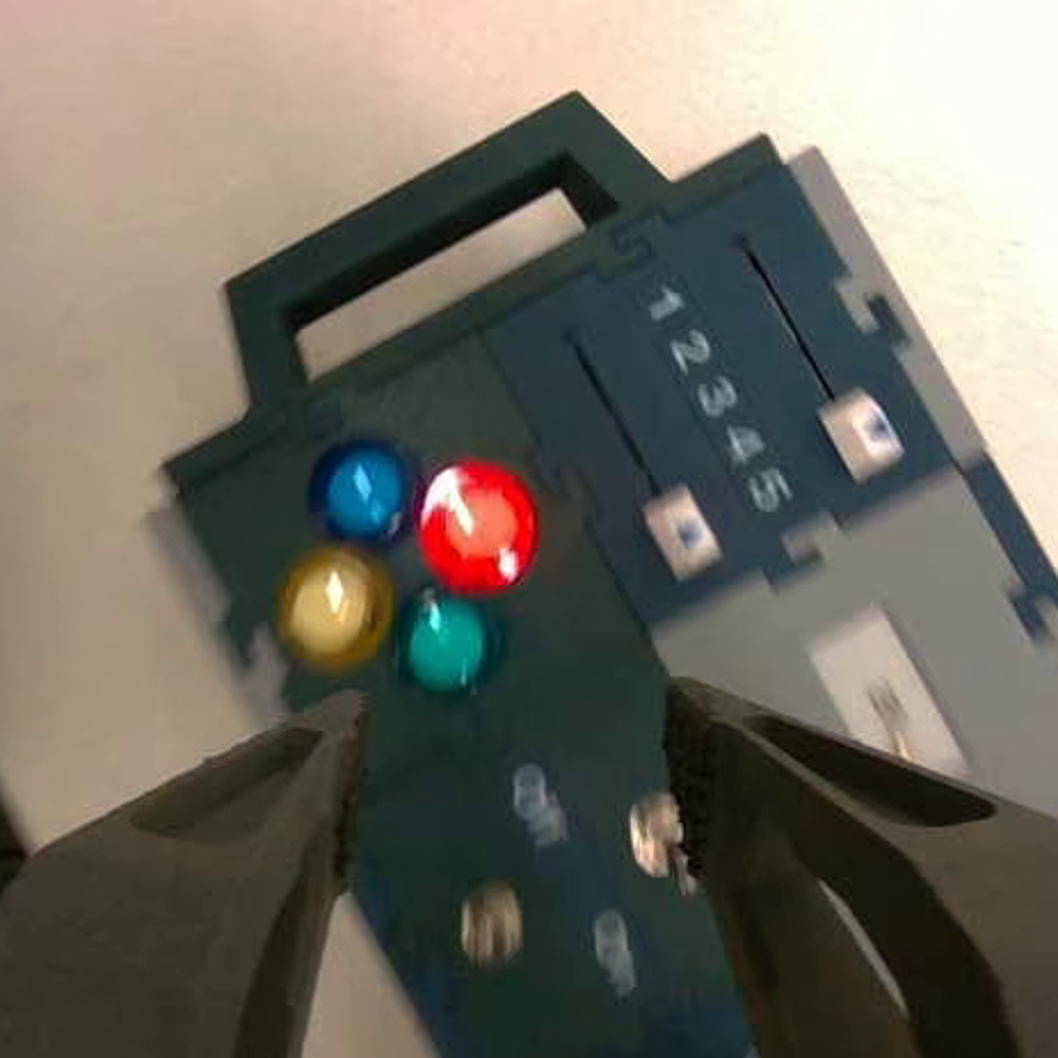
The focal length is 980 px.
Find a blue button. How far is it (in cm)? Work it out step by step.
Position in the image: (357, 474)
Edge pixels: (362, 442), (362, 540)
Size in pixels = 540 - 442 = 98 px
Actual size ~ 2.7 cm
Distance = focal length * actual size / size in pixels = 980 * 2.7 / 98 = 27.0 cm
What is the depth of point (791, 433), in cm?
27.1
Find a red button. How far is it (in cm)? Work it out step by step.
Position in the image: (478, 508)
Edge pixels: (477, 462), (477, 590)
Size in pixels = 590 - 462 = 128 px
Actual size ~ 3.5 cm
Distance = focal length * actual size / size in pixels = 980 * 3.5 / 128 = 26.8 cm
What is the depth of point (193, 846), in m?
0.085
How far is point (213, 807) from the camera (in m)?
0.094
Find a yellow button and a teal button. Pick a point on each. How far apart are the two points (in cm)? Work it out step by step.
Yellow button: pixel (337, 599), depth ~ 26.6 cm
Teal button: pixel (444, 622), depth ~ 26.4 cm
Offset across the image ~ 3.0 cm
Depth offset = 26.6 - 26.4 = 0.2 cm
Distance = sqrt(offset across the image**2 + depth offset**2) = sqrt(3.0**2 + 0.2**2) = 3.0 cm
